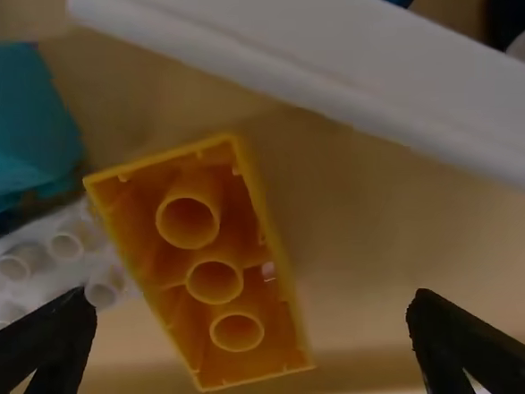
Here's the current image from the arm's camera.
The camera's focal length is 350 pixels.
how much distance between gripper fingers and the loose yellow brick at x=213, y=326 Estimated at 0.5 inches.
